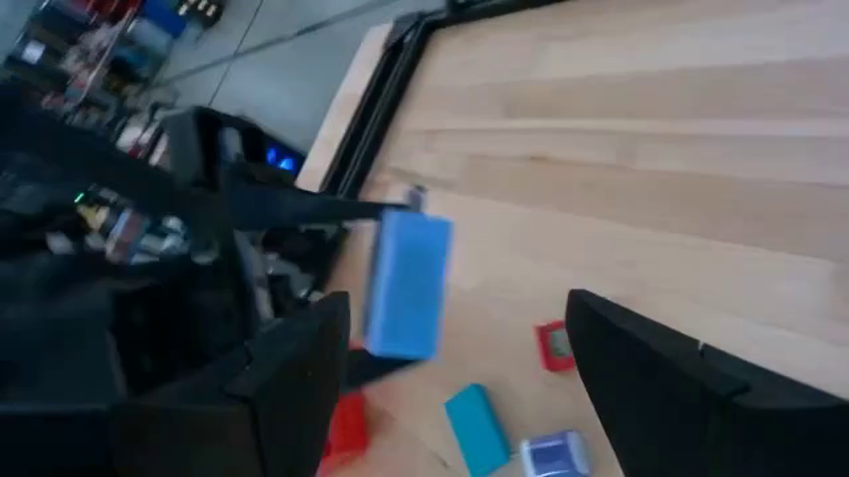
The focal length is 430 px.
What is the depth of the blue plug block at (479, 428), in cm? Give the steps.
Physical size ≈ 3.7 cm
Edges: (456, 439), (498, 421)
Size in the image = sqrt((498 - 456)^2 + (439 - 421)^2) = 46 px
Distance = focal length * physical size / size in the image = 430 * 3.7 / 46 = 34.6 cm
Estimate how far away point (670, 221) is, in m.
0.32
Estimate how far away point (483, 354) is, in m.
0.38
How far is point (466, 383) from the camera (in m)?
0.38
